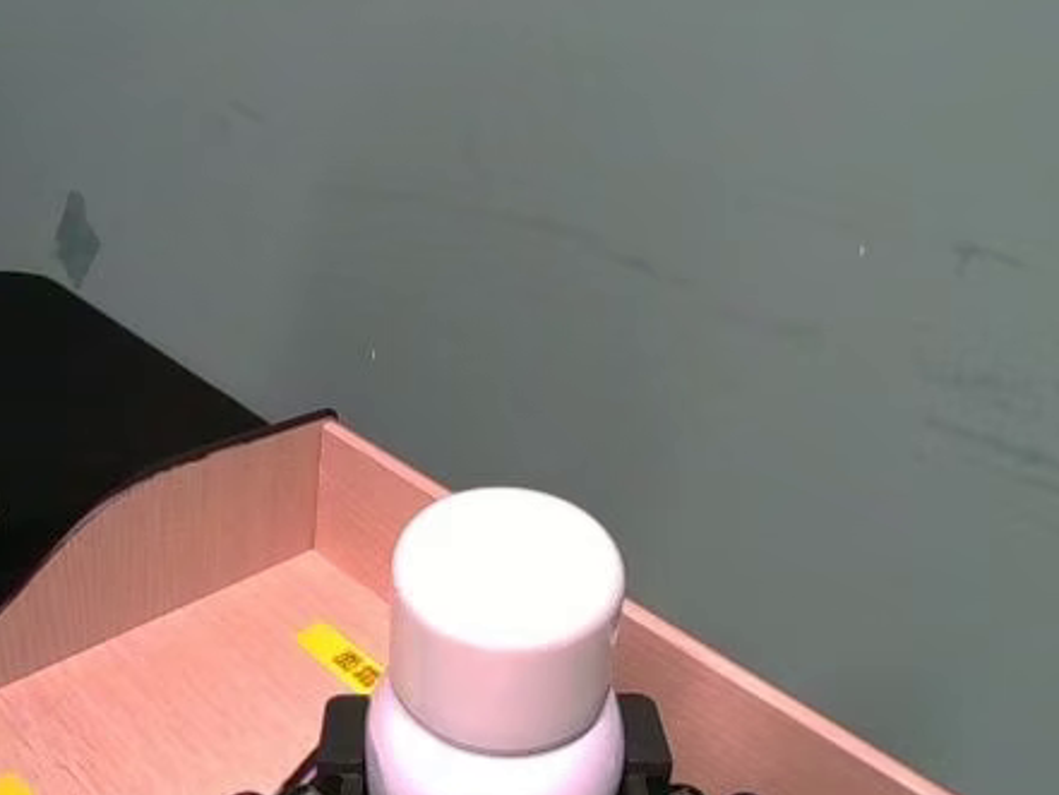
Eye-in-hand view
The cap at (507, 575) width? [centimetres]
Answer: Maybe 3.1 cm.
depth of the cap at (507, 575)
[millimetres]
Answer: Maybe 131 mm.
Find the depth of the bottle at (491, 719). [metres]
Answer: 0.127 m, roughly.
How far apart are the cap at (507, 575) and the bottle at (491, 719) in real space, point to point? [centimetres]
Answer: 1.9 cm or so.
